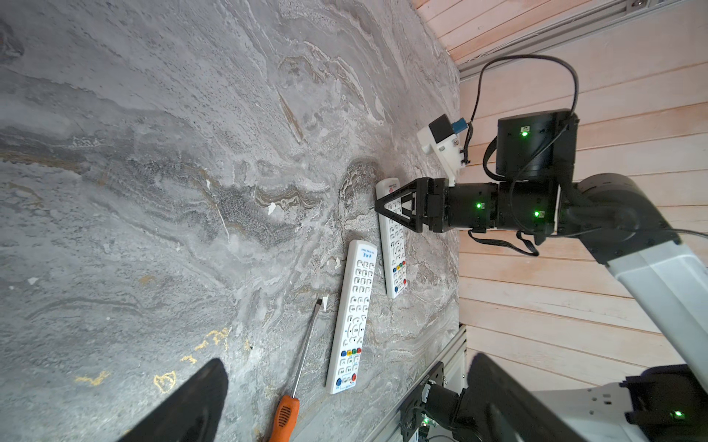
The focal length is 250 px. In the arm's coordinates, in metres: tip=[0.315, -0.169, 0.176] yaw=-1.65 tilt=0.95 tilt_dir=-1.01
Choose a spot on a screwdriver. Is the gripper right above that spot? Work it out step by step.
Screwdriver: pixel (288, 407)
Where the gripper would land: (193, 302)
Offset right in the picture ≈ 0.087 m
Offset up in the picture ≈ -0.113 m
Picture right, in the arm's axes = (cos(yaw), sin(yaw)) = (cos(-1.65), sin(-1.65)) = (-0.079, -0.997)
Picture up, in the arm's axes = (-sin(yaw), cos(yaw)) = (0.997, -0.079)
Move = offset right × picture right + offset up × picture up = 0.087 × (-0.079, -0.997) + (-0.113) × (0.997, -0.079) = (-0.120, -0.078) m
New position = tip + move = (0.315, -0.169) + (-0.120, -0.078) = (0.195, -0.247) m
Distance to move = √((-0.120)² + (-0.078)²) = 0.143 m
Lined up (within 0.02 m)? 0.143 ≥ 0.02, so no
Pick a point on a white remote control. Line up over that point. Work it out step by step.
White remote control: pixel (355, 298)
Where the gripper would land: (193, 302)
Offset right in the picture ≈ 0.181 m
Offset up in the picture ≈ -0.025 m
Picture right, in the arm's axes = (cos(yaw), sin(yaw)) = (cos(-1.65), sin(-1.65)) = (-0.079, -0.997)
Picture up, in the arm's axes = (-sin(yaw), cos(yaw)) = (0.997, -0.079)
Move = offset right × picture right + offset up × picture up = 0.181 × (-0.079, -0.997) + (-0.025) × (0.997, -0.079) = (-0.039, -0.178) m
New position = tip + move = (0.315, -0.169) + (-0.039, -0.178) = (0.276, -0.347) m
Distance to move = √((-0.039)² + (-0.178)²) = 0.182 m
Lined up to begin with (within 0.02 m)? 0.182 ≥ 0.02, so no
